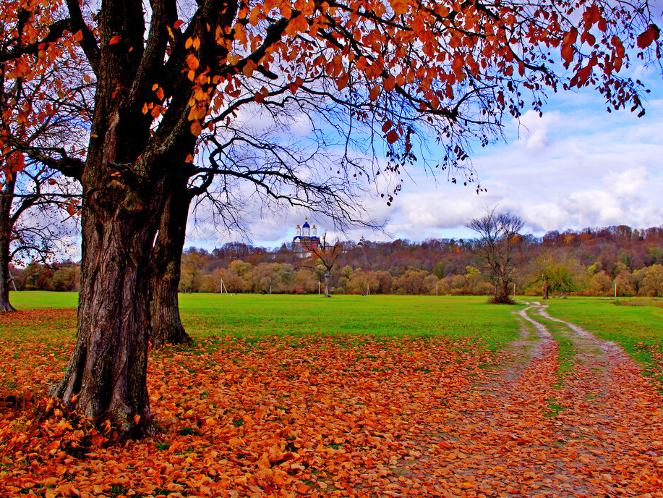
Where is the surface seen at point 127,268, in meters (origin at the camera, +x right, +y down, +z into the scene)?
(-2.41, 0.23, 5.16)

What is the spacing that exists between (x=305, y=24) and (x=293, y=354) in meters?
9.19

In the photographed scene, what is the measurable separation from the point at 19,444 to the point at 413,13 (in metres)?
6.43

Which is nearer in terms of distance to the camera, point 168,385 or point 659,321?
point 168,385

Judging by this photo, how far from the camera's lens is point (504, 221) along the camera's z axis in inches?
1763

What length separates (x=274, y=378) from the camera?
884 centimetres

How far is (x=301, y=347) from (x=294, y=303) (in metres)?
28.8

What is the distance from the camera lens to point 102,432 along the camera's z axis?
495 cm

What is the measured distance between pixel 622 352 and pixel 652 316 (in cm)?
2062

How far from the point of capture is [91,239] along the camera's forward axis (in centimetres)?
527

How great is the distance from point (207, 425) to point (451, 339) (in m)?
12.3

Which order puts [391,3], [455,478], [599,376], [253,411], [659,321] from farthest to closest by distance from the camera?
[659,321] → [599,376] → [253,411] → [455,478] → [391,3]

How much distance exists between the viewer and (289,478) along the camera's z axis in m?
4.46

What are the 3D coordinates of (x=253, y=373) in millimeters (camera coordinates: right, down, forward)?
(-1636, 2624, 9117)

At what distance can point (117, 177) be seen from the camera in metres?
5.06

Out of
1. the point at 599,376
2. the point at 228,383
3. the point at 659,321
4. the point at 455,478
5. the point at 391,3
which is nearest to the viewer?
the point at 391,3

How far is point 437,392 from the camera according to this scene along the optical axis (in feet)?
28.1

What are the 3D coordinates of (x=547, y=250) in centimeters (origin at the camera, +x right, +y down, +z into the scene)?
(3472, 30, 6836)

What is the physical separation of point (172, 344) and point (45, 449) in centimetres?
728

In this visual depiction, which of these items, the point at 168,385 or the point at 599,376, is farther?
the point at 599,376

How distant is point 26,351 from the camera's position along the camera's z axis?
10.9 m

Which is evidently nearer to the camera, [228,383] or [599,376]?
[228,383]

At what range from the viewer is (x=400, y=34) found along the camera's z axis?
512 centimetres
